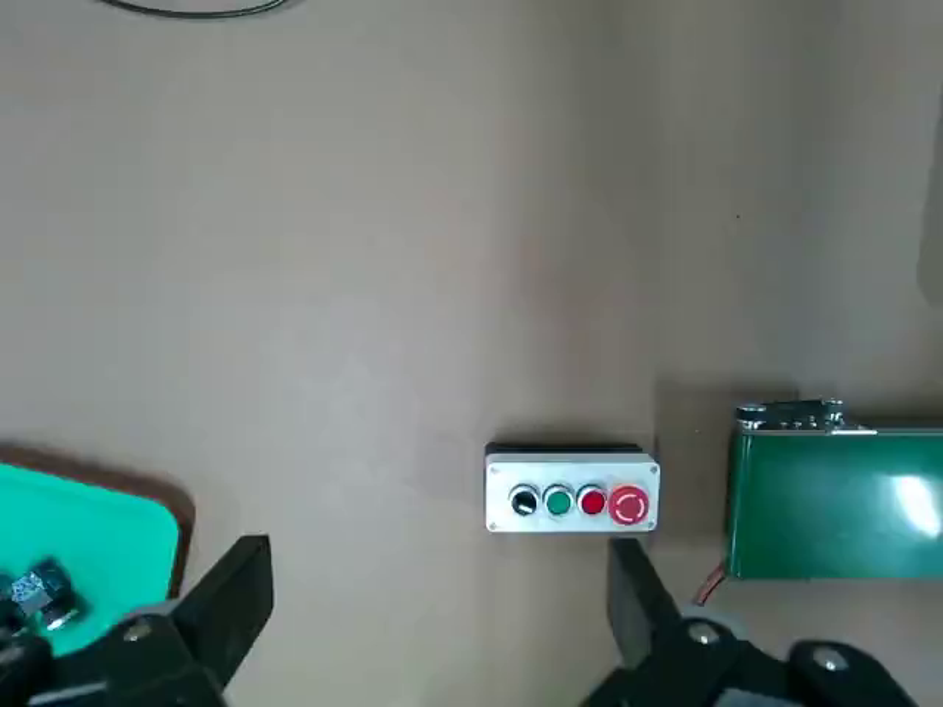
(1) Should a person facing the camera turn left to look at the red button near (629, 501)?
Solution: yes
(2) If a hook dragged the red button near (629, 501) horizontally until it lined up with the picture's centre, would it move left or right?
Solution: left
